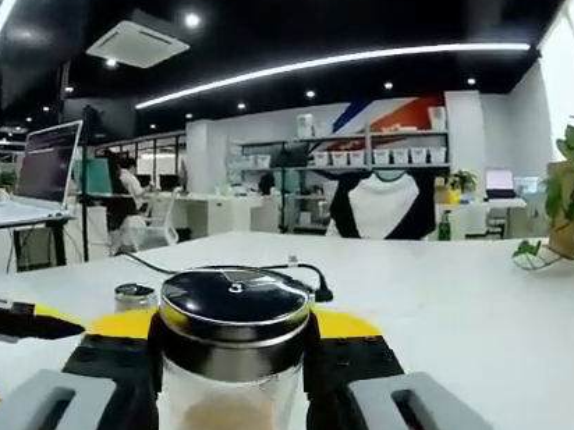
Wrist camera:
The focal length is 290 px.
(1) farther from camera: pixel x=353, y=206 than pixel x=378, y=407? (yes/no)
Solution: yes
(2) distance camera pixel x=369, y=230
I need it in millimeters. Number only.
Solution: 1115
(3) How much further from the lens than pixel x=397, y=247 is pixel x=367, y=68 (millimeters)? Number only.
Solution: 3519
